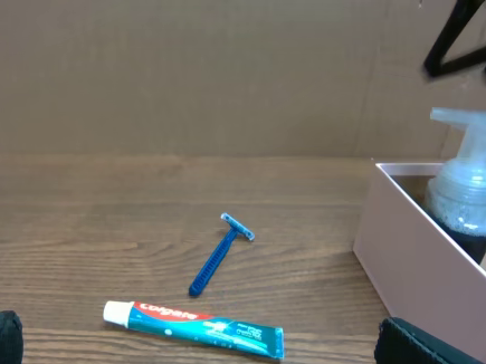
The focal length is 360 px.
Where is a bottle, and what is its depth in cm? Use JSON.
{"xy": [463, 193], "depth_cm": 26.2}
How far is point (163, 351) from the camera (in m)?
0.281
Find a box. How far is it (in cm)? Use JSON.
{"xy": [485, 306], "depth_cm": 20.4}
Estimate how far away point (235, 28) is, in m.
0.514
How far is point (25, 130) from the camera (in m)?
0.604
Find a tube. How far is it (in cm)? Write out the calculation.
Pixel: (150, 318)
Edges: (104, 308), (282, 344)
Size in the image = √((282 - 104)² + (344 - 308)²) = 182 px
Actual size ≈ 14.4 cm
Depth = focal length · actual size / size in the image = 360 · 14.4 / 182 = 28.5 cm
